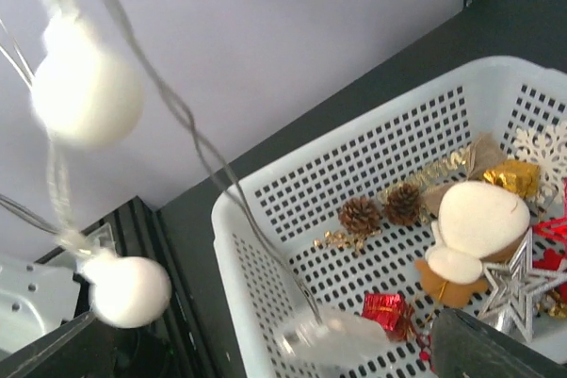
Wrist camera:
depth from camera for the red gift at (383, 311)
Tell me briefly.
Approximately 32.3 cm.
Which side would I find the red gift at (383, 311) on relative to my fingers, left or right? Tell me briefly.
Hmm, right.
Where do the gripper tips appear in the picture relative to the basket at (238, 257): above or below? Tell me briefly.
The gripper tips appear below the basket at (238, 257) in the picture.
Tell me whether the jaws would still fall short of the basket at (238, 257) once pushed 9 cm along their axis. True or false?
True.
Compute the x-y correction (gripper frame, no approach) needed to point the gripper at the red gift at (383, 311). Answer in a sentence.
The gripper should go 10.1 cm to the right and 15.7 cm down.
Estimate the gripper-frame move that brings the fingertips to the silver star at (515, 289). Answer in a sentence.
Go 19.7 cm to the right, 11.9 cm down and 16.3 cm forward.
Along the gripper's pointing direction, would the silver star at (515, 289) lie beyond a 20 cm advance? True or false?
False.
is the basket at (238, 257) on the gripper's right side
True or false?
False.
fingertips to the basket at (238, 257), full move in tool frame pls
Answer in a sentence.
Move the gripper 2.9 cm to the left, 13.3 cm down and 22.4 cm forward.
